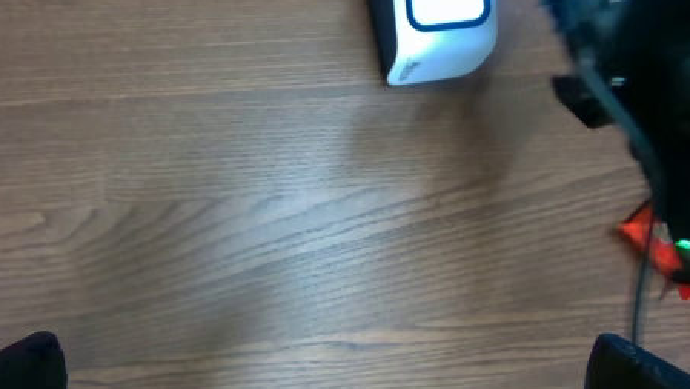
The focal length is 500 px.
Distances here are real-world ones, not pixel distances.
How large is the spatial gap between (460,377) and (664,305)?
0.711ft

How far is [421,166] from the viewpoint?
0.450m

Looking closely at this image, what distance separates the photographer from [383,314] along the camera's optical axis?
42.6cm

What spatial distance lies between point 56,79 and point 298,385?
31.7cm

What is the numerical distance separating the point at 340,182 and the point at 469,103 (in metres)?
0.145

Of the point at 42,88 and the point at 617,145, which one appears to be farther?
the point at 617,145

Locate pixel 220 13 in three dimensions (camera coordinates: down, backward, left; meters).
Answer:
(-0.158, -0.427, 0.109)

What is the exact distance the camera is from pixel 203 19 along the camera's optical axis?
424 mm

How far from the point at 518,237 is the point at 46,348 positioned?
42.9 centimetres

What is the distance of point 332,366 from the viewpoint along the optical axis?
1.350ft

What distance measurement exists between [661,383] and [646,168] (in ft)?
0.716

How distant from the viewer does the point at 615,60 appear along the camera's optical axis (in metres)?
0.251

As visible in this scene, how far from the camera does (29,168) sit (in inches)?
14.92

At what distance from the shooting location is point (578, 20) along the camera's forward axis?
231 millimetres

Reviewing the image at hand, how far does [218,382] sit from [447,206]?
0.795ft

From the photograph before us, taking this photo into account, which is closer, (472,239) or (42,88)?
(42,88)

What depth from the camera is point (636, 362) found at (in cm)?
7.9

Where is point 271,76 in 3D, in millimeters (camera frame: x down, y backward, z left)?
(-103, -430, 65)

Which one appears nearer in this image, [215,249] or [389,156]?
[215,249]

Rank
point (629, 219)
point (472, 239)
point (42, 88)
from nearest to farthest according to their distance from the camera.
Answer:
point (42, 88) → point (472, 239) → point (629, 219)

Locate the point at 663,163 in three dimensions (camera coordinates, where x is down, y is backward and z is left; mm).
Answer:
(-15, -251, -156)

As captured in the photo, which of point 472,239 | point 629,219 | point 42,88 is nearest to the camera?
point 42,88

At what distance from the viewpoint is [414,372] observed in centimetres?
42.6
